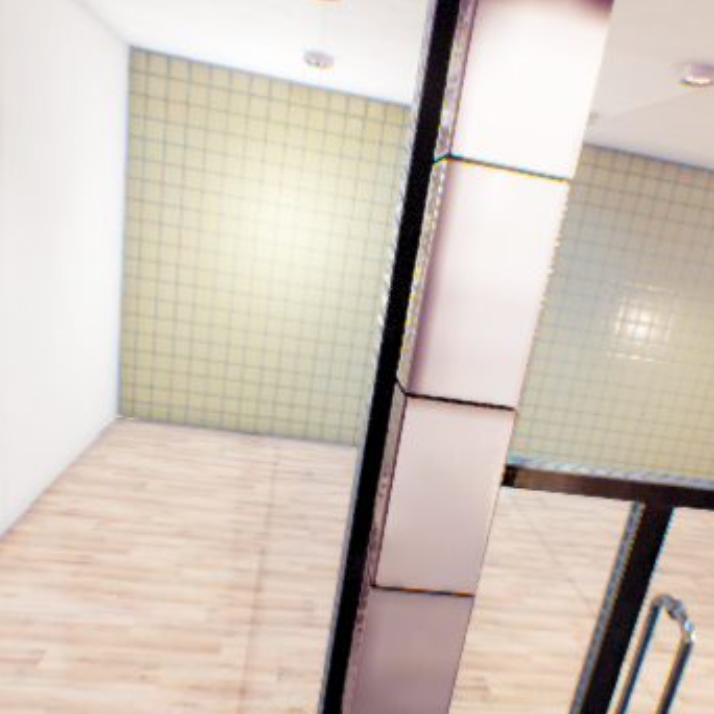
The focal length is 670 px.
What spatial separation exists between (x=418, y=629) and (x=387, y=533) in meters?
0.33

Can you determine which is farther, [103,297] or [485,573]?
[103,297]

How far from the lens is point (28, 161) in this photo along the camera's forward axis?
18.9ft

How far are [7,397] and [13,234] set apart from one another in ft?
4.17

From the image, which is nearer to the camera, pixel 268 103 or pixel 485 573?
pixel 485 573

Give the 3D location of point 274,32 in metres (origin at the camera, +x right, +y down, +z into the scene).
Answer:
(-0.68, -2.74, 6.40)

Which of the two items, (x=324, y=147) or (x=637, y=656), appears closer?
(x=637, y=656)

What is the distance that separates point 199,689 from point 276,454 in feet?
15.6

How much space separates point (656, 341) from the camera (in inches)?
374

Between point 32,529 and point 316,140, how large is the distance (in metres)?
5.53

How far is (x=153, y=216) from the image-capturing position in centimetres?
880

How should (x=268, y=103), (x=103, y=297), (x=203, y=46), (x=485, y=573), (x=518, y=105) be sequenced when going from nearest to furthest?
(x=518, y=105)
(x=485, y=573)
(x=203, y=46)
(x=103, y=297)
(x=268, y=103)

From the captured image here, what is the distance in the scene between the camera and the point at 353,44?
20.6 ft

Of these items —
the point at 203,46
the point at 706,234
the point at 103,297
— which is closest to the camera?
the point at 203,46

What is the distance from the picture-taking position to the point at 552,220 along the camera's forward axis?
1664 mm

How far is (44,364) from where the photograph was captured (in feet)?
21.0

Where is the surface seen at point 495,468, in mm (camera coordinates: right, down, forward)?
(381, 311, 1775)

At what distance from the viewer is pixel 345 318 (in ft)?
30.1

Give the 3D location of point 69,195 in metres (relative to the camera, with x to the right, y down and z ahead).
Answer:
(-2.65, -1.43, 6.77)

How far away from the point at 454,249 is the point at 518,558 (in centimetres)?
568

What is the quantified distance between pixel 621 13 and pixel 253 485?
18.2 ft

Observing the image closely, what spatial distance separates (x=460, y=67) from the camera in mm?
1619

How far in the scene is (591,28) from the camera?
1594 mm
